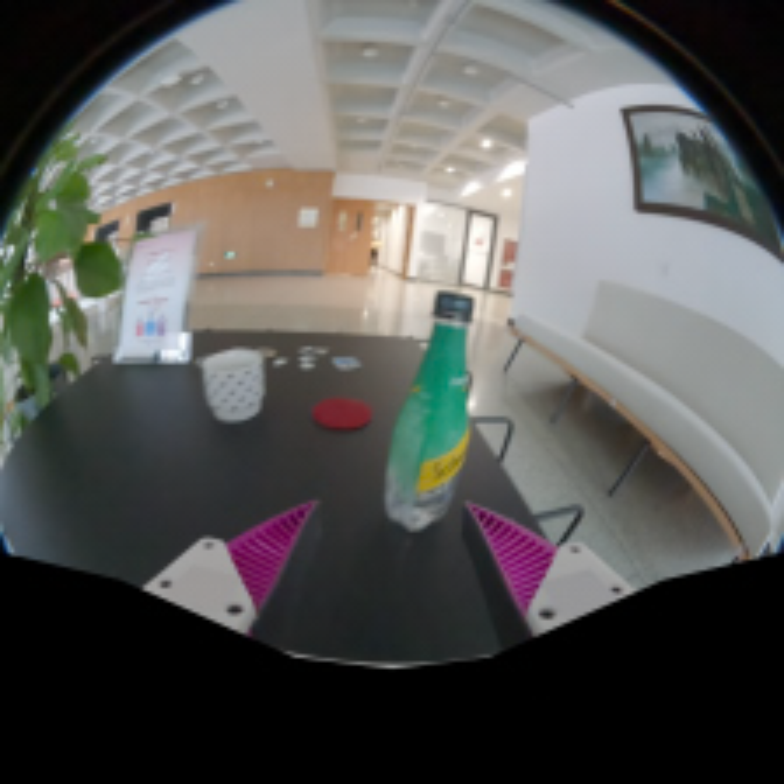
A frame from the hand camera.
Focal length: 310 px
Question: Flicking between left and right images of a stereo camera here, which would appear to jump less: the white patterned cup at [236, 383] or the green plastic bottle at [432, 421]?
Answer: the white patterned cup

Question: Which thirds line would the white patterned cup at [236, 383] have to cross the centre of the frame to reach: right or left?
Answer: right

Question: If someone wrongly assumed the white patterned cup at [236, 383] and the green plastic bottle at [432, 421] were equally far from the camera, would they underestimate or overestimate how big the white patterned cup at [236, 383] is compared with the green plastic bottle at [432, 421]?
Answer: underestimate

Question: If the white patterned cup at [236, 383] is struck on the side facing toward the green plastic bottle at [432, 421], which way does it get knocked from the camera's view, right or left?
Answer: left

